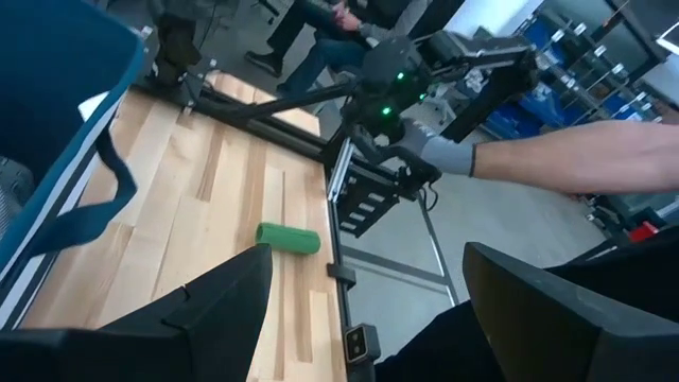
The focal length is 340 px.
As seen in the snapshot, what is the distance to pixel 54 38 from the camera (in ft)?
0.941

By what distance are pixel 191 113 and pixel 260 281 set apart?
656 millimetres

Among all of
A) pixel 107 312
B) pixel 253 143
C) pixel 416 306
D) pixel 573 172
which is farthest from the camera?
pixel 416 306

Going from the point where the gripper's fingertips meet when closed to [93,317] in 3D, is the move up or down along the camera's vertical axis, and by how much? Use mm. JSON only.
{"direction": "down", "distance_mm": 113}

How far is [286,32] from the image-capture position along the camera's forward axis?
8.880ft

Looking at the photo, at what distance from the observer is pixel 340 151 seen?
2.524 ft

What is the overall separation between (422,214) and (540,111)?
9.157 feet

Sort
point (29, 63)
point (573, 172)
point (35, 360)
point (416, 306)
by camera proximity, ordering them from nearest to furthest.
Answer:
point (35, 360)
point (29, 63)
point (573, 172)
point (416, 306)

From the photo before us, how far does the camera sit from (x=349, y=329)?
1.704ft

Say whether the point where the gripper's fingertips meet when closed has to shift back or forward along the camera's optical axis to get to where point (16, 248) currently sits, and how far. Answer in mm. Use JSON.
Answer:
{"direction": "forward", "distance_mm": 43}

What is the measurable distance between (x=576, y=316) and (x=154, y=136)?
63.6 centimetres

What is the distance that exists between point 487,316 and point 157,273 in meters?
0.440

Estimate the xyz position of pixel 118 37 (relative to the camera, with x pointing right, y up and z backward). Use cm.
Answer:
(-18.8, 13.2, -28.6)

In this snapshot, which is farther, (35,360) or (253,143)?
(253,143)

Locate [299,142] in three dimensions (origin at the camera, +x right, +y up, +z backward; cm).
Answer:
(-9.5, 11.6, -77.5)

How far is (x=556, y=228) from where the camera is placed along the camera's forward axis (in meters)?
4.087

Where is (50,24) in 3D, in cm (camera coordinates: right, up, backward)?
(-24.2, 14.1, -28.2)

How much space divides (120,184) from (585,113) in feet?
17.755

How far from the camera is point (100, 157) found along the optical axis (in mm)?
254

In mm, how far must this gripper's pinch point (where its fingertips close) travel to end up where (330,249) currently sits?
533

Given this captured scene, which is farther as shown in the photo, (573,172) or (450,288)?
(450,288)

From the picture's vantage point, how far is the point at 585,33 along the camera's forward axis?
13.401 feet

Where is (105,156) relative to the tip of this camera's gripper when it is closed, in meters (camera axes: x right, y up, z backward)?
(-0.187, 0.047, -0.145)

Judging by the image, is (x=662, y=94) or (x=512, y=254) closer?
(x=512, y=254)

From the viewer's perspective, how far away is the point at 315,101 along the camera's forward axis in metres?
0.675

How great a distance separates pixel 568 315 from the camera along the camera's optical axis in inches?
2.53
